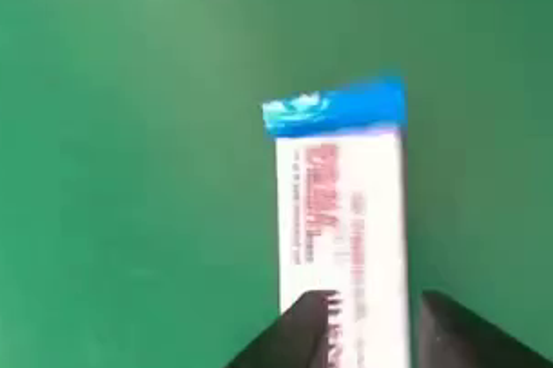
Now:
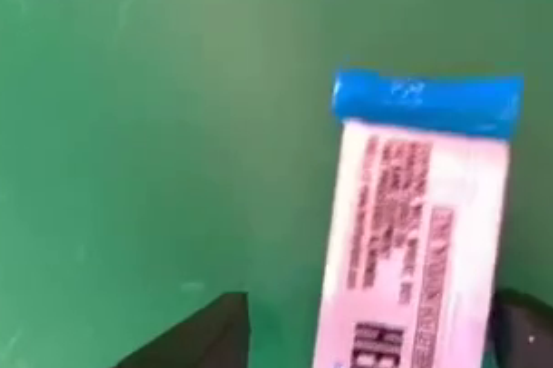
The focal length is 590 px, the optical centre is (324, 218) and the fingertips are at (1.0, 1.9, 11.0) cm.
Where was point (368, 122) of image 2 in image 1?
[294, 137]
